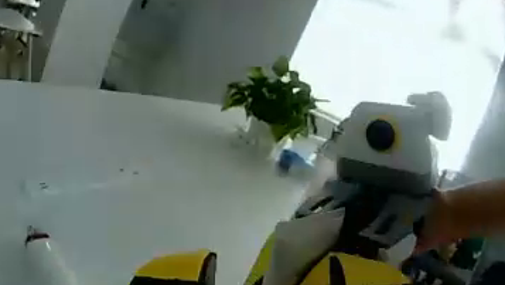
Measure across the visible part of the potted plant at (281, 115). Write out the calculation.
Physical size ≈ 32.8 cm
Edges: (248, 75), (300, 138)
Size in the image = √((300 − 248)² + (138 − 75)²) = 82 px
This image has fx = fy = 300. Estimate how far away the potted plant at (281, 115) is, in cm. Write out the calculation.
Depth = focal length × physical size ÷ size in the image = 300 × 32.8 ÷ 82 = 120.0 cm
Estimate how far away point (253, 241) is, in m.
0.56
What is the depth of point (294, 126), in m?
1.12
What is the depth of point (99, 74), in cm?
253.2
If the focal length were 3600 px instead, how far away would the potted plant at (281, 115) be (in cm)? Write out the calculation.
Depth = focal length × physical size ÷ size in the image = 3600 × 32.8 ÷ 82 = 1440.0 cm
